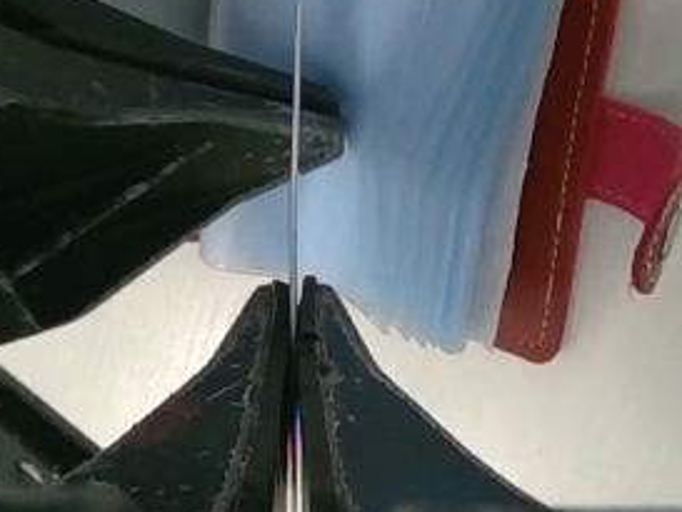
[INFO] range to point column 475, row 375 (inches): 9.3
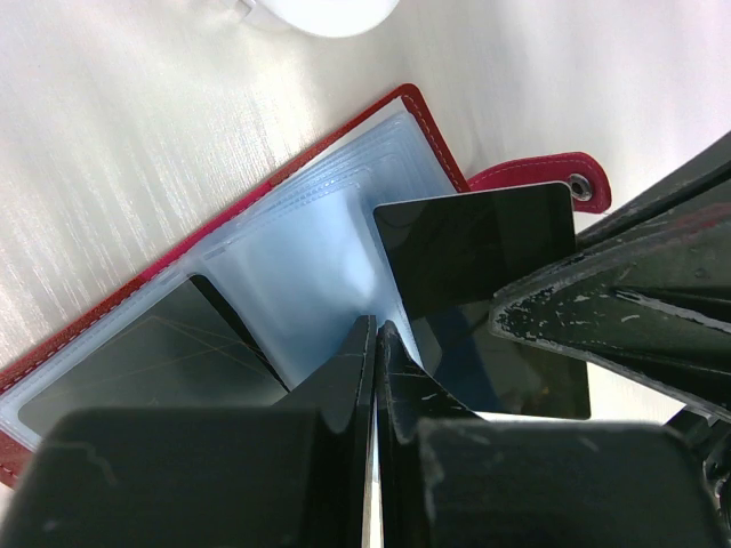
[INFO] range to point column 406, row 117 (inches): 5.7
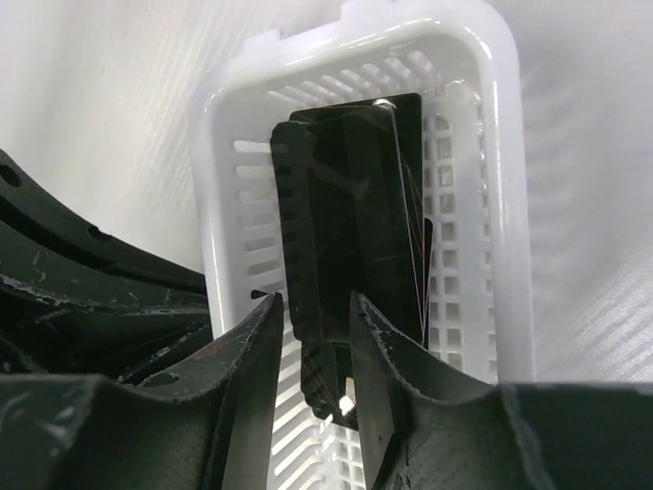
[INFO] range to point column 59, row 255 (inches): 4.9
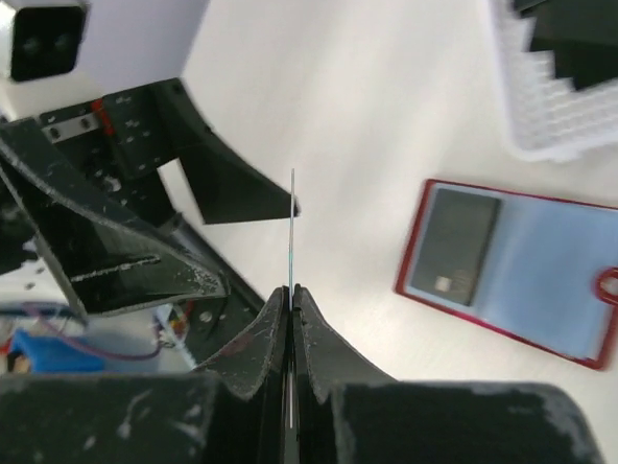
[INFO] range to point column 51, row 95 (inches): 8.7
